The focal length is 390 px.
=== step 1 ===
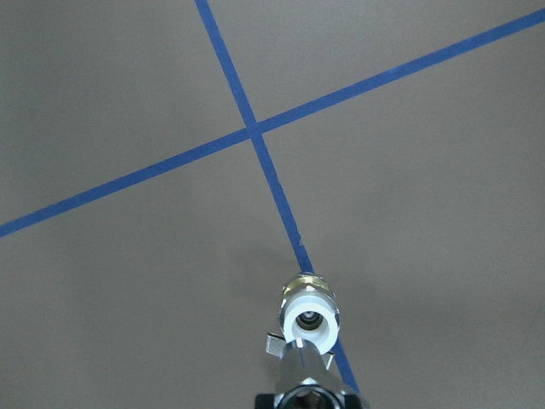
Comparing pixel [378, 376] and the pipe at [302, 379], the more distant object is pixel [378, 376].
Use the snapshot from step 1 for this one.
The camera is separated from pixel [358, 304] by 33.4 cm.
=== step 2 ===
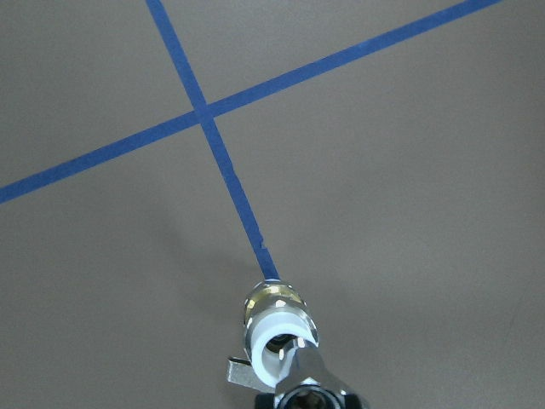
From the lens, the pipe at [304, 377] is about 14.9 cm away.
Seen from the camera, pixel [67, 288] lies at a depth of 27.7 cm.
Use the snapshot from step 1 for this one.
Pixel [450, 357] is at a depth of 33.0 cm.
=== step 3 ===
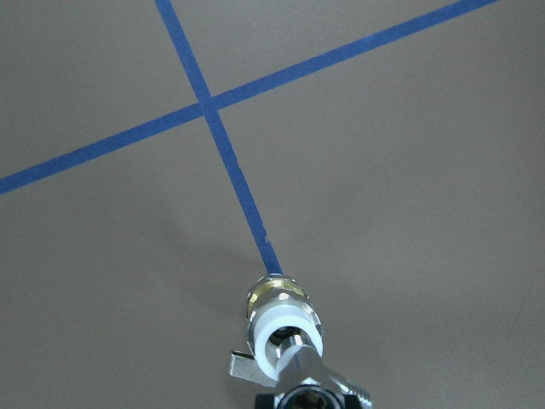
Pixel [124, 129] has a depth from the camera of 27.5 cm.
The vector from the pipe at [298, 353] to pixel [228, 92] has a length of 18.3 cm.
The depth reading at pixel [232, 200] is 28.2 cm.
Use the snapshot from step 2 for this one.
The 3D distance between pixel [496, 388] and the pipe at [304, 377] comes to 23.8 cm.
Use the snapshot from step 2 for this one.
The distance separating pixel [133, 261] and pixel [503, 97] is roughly 30.1 cm.
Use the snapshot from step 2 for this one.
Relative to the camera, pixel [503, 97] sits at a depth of 29.8 cm.
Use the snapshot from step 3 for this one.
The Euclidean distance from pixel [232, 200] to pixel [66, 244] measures 12.0 cm.
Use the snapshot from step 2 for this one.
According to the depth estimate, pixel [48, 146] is 27.3 cm from the camera.
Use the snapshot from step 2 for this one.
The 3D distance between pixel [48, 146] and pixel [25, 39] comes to 7.4 cm.
